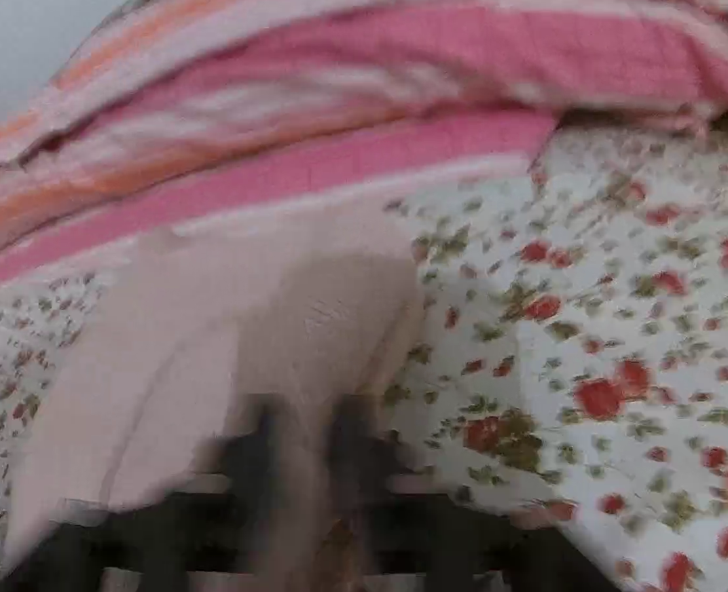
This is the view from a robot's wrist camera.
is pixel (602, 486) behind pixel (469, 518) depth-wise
yes

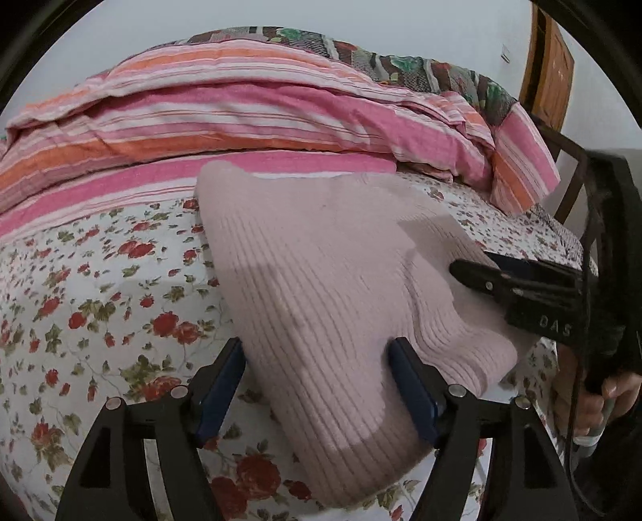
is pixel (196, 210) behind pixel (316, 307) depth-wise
yes

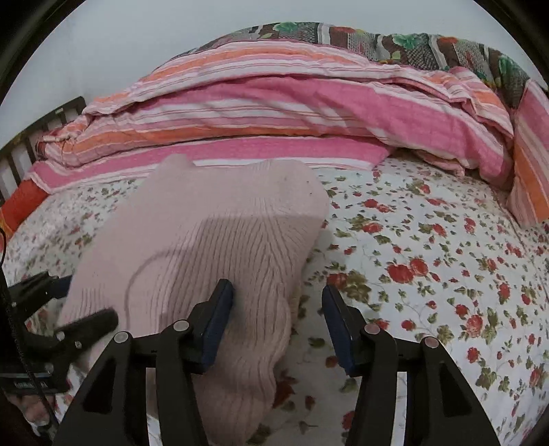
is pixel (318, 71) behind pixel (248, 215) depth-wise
yes

